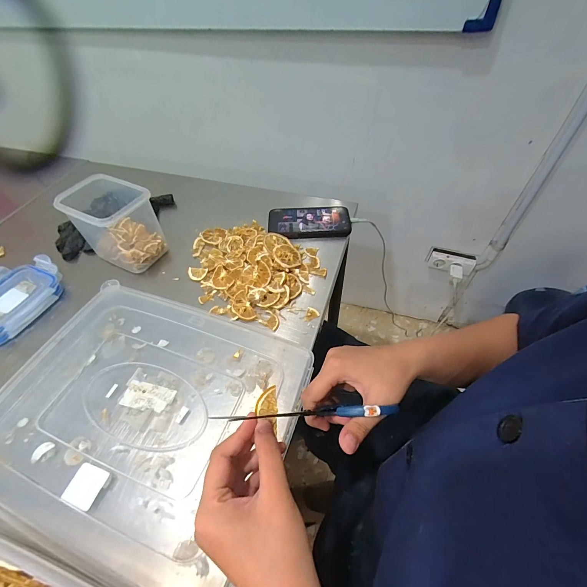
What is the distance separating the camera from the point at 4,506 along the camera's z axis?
31.1 cm

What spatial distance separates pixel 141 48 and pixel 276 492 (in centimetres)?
123.0

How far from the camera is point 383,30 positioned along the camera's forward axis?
0.628 meters

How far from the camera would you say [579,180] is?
2.433 ft

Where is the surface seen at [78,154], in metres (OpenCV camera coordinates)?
(-0.936, -0.606, 1.338)

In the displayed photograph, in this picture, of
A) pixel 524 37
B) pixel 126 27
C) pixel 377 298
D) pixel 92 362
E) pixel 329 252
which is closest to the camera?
pixel 92 362

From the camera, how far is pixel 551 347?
24.1 centimetres

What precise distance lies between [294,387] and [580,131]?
0.836m

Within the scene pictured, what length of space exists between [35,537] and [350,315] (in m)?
1.137

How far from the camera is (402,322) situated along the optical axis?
51.21 inches

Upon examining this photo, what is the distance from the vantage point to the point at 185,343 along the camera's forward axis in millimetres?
422

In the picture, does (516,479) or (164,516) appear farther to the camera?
(164,516)

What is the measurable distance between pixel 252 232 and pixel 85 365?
0.326 m

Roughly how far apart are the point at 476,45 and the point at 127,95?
1.111m

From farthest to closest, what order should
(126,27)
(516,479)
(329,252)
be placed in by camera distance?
(126,27) > (329,252) > (516,479)

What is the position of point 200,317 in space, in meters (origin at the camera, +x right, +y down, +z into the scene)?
(-0.136, 0.035, 0.450)

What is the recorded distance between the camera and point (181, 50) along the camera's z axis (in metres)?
0.887

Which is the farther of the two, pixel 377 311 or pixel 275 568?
pixel 377 311

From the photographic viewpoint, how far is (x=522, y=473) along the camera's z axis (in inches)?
7.12

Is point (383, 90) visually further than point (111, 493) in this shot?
Yes

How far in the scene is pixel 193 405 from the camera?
371mm

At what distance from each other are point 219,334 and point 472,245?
884 millimetres

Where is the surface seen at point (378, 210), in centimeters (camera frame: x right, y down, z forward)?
(27.8, -27.0, 100.3)
